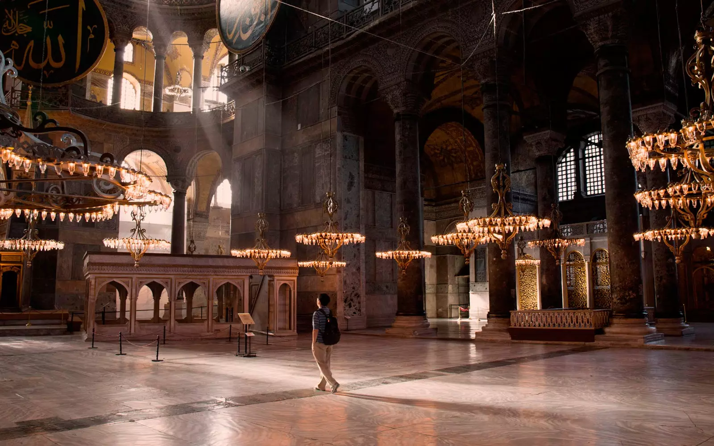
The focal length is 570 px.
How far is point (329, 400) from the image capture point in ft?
18.6

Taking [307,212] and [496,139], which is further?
[307,212]

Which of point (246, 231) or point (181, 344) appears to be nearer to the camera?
point (181, 344)

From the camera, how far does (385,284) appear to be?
57.5 feet

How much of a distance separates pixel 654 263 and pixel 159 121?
59.3ft

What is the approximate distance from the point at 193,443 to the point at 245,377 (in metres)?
3.44

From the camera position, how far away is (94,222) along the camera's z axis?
20984 mm

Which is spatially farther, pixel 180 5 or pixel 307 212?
pixel 180 5

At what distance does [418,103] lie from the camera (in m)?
15.0

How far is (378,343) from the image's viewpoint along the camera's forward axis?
1238 centimetres

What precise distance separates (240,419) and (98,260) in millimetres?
9789

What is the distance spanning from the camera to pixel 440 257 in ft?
76.5

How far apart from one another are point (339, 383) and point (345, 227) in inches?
393

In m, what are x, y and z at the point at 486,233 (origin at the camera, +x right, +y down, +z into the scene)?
(2.38, 0.19, 10.49)

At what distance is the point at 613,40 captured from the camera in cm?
1101

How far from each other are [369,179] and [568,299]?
8.77 meters

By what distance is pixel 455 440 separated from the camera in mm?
4008

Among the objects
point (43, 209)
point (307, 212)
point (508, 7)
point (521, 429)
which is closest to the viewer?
point (521, 429)

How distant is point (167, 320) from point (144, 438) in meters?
10.7

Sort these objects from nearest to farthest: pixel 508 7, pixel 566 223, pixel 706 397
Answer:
pixel 706 397 < pixel 508 7 < pixel 566 223

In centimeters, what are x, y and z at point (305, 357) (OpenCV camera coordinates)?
(-88, 231, 984)

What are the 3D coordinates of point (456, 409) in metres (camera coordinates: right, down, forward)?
(0.89, 1.67, 5.10)

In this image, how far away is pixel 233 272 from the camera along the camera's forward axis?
14.7 meters
